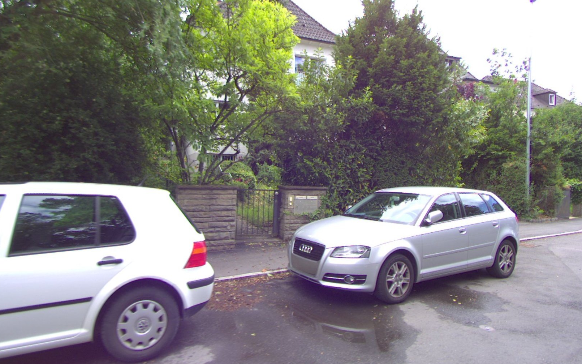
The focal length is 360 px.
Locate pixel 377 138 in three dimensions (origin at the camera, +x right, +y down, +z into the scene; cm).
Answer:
(218, -105, 911)

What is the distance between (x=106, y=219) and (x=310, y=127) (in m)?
5.91

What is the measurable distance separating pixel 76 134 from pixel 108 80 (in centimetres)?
130

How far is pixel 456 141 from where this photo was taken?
989 centimetres

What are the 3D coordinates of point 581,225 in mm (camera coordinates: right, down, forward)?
(9461, 1363, 12132)

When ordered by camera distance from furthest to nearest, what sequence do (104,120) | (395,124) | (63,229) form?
1. (395,124)
2. (104,120)
3. (63,229)

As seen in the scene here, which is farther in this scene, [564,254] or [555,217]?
[555,217]

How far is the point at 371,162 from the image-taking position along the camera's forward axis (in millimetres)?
9561

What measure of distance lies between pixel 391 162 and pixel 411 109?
131 cm

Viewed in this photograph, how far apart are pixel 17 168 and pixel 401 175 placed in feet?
27.2

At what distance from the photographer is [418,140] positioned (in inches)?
383

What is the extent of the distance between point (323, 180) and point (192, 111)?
4338 millimetres

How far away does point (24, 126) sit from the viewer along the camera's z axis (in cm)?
526

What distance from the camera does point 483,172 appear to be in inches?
610

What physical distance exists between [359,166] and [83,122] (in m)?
5.94

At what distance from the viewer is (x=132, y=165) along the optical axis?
7.14 metres

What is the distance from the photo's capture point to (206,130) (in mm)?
6791

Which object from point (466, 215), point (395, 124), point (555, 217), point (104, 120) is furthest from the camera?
point (555, 217)

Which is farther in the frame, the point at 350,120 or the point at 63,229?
the point at 350,120

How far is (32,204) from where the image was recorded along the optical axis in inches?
130

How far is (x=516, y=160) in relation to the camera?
13.4 m

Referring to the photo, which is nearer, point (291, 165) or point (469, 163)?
point (291, 165)

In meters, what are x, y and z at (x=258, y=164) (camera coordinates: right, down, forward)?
(-1.42, -0.72, 15.16)
